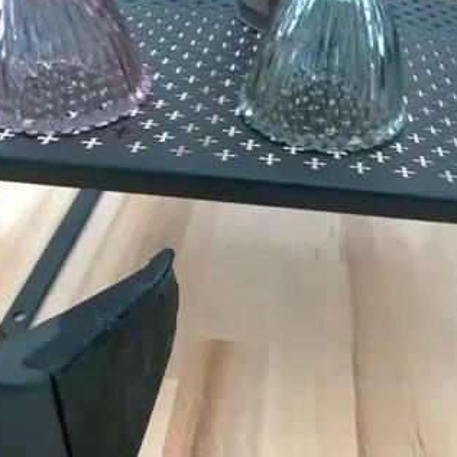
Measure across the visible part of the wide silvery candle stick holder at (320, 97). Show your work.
Physical size ~ 5.0 cm
Opposite edges: (260, 48), (397, 40)
Apparent size = sqrt((397 - 260)**2 + (48 - 40)**2) = 137 px
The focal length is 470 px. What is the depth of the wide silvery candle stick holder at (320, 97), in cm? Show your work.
Depth = focal length * physical size / apparent size = 470 * 5.0 / 137 = 17.2 cm
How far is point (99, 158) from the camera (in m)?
0.160
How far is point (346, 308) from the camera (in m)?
0.287
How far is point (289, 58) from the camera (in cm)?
16.5
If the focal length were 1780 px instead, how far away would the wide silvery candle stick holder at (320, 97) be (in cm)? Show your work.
Depth = focal length * physical size / apparent size = 1780 * 5.0 / 137 = 65.0 cm
